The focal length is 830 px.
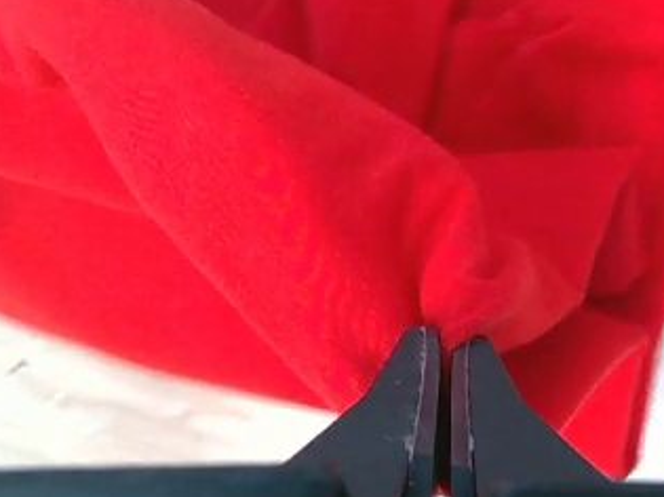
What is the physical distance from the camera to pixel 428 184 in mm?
152

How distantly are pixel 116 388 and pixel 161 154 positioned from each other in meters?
0.229

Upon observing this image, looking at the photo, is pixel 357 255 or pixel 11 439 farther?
pixel 11 439

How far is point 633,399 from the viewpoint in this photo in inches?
10.21

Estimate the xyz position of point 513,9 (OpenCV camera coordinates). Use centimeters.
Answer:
(6.2, -8.2, 27.7)

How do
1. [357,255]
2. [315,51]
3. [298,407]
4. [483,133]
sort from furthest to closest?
[298,407] → [315,51] → [483,133] → [357,255]

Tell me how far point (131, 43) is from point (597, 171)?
0.486 ft

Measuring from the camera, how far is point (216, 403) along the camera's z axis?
34.9 centimetres

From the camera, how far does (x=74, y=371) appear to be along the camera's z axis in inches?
15.07

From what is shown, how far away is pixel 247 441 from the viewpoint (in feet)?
1.124

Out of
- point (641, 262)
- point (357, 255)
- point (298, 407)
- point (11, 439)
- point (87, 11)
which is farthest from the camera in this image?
point (11, 439)

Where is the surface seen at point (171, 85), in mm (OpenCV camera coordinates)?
(-30, -31, 164)

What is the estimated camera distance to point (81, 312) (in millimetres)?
216

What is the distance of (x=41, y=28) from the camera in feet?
0.569

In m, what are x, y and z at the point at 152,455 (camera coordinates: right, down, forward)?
(-0.075, 0.088, 0.365)

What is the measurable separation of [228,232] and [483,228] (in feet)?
0.159

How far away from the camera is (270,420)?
13.27 inches

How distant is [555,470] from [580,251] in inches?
6.24

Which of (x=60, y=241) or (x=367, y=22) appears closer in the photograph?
(x=60, y=241)

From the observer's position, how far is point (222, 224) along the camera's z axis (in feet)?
0.531

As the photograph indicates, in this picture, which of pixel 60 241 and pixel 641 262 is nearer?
pixel 60 241

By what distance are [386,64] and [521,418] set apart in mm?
216

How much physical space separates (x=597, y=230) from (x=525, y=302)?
0.103 metres
